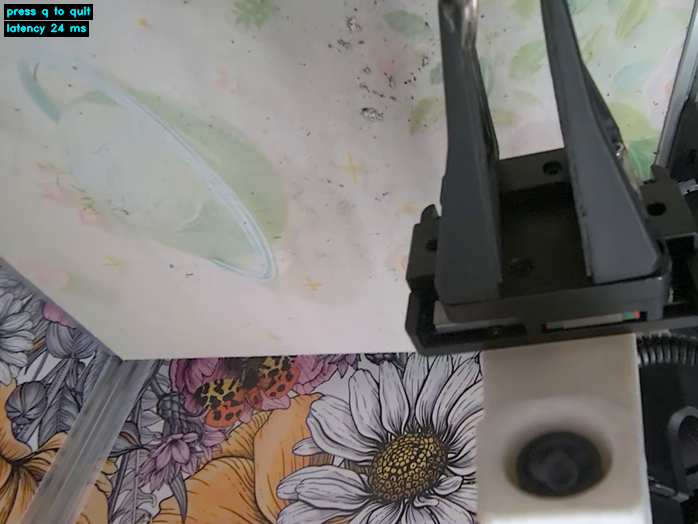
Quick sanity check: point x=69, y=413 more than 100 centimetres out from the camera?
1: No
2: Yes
1
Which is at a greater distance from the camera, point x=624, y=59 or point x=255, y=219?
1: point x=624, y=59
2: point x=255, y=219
2
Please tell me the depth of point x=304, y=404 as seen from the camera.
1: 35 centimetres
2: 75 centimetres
2
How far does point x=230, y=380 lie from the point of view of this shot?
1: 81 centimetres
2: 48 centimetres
1
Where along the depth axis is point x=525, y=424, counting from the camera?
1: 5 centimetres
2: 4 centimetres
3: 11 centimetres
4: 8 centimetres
3
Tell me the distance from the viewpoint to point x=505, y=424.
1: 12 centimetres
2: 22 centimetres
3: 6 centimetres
1
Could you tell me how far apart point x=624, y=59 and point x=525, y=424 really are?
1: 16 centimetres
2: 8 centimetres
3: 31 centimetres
3
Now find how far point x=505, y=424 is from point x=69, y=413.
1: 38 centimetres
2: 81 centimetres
2
